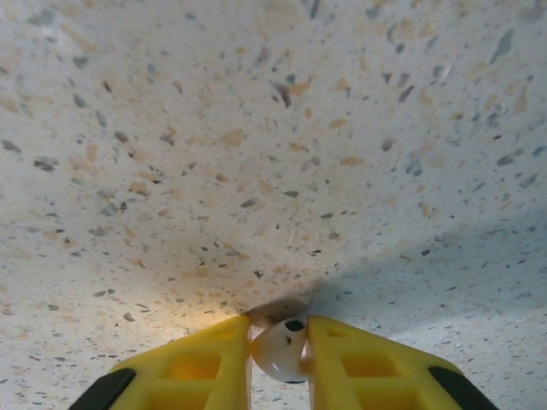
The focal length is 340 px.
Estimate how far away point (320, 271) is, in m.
0.08
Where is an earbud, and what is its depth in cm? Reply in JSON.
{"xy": [278, 348], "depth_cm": 8.6}
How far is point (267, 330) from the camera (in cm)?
8.9
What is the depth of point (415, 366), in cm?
6.3
